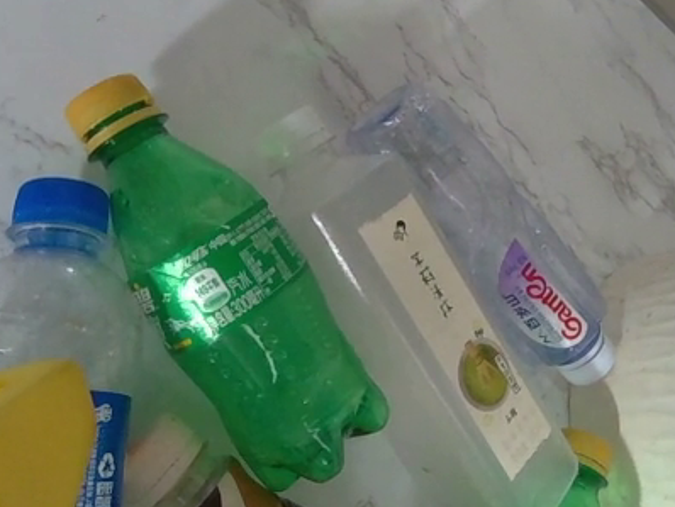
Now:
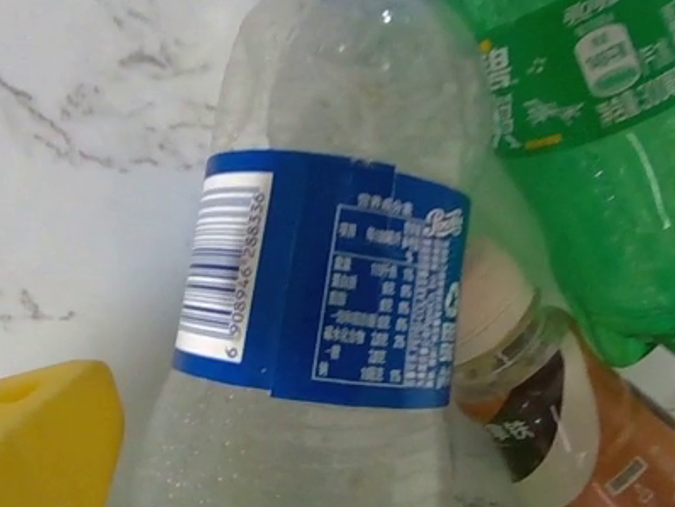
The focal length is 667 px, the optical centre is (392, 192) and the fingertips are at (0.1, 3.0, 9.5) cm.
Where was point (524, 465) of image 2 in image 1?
out of view
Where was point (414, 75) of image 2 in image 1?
[79, 317]
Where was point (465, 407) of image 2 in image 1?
out of view
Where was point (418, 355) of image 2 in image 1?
out of view
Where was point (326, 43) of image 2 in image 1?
[11, 308]
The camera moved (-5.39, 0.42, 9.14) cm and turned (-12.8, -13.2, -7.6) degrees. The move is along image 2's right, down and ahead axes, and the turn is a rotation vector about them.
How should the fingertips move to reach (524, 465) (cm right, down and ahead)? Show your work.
In image 1: out of view, so can't triangulate
Depth: about 16.5 cm
Right of the camera = (x - centre x) * depth / focal length = (524 - 392) * 16.5 / 667 = 3.3 cm
Down from the camera = (y - centre y) * depth / focal length = (465 - 192) * 16.5 / 667 = 6.8 cm
Offset = (right, down, depth) - fingertips = (3.3, 6.8, 16.5) - (0.1, 3.0, 9.5) = (3.2, 3.8, 7.0) cm
Is that point where the fingertips would close? no
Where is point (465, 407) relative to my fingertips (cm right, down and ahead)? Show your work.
In image 1: out of view, so can't triangulate
Depth: about 16.7 cm
Right of the camera = (x - centre x) * depth / focal length = (465 - 392) * 16.7 / 667 = 1.8 cm
Down from the camera = (y - centre y) * depth / focal length = (407 - 192) * 16.7 / 667 = 5.4 cm
Offset = (right, down, depth) - fingertips = (1.8, 5.4, 16.7) - (0.1, 3.0, 9.5) = (1.7, 2.4, 7.2) cm
Is that point where the fingertips would close? no
